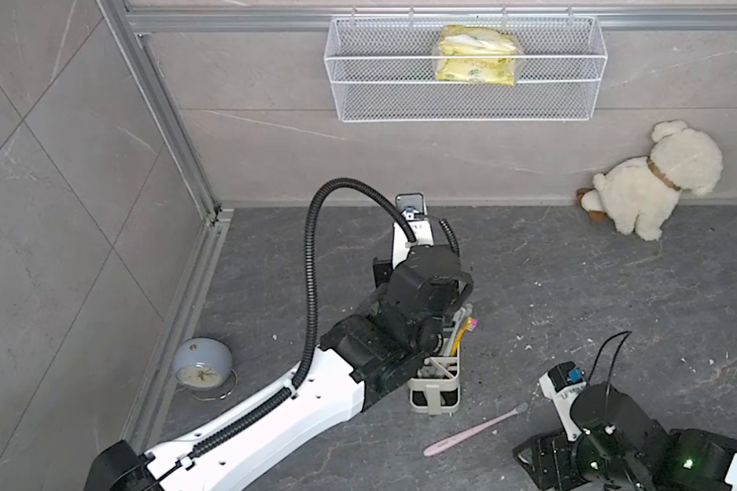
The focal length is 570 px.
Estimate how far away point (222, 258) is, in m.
1.149
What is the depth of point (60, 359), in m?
0.812
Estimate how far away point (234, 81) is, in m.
1.045
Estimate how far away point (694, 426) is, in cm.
92.1
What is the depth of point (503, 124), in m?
1.111
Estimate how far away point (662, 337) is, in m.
1.033
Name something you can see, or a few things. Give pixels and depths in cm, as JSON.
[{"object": "yellow wipes packet", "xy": [469, 53], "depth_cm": 89.5}, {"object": "white wire mesh basket", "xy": [411, 67], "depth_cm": 91.7}, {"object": "white plush dog toy", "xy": [639, 196], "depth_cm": 111.6}]
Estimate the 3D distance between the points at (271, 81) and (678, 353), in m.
0.873
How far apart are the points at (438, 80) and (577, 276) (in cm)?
47.2
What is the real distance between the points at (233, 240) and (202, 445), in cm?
79.0
